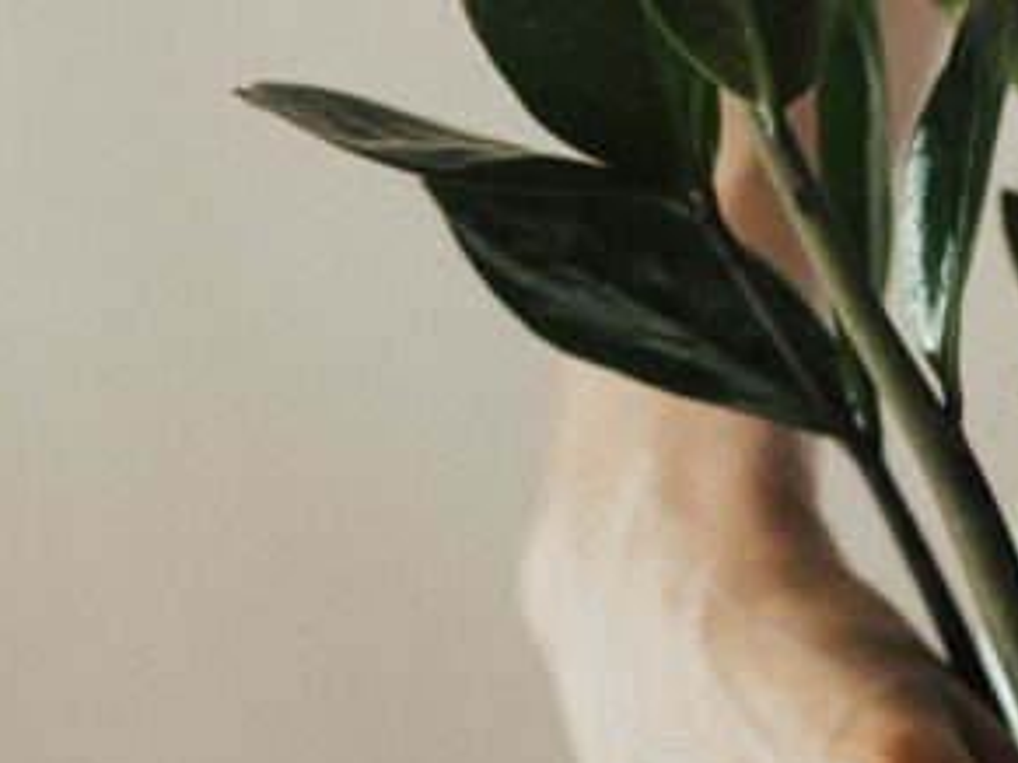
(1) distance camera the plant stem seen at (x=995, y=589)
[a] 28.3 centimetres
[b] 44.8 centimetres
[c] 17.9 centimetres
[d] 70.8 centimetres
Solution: d
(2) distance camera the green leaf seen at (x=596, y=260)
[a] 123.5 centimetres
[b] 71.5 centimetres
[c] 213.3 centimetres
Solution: b
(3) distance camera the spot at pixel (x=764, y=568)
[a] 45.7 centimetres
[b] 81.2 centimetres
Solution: b
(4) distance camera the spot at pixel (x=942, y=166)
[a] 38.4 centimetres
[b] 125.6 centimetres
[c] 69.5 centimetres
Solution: c
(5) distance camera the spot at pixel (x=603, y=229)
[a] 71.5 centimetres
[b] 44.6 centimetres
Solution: a
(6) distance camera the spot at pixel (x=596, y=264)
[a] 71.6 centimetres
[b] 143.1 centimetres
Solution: a
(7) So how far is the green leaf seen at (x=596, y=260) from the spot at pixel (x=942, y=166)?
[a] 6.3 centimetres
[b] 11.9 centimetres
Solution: a
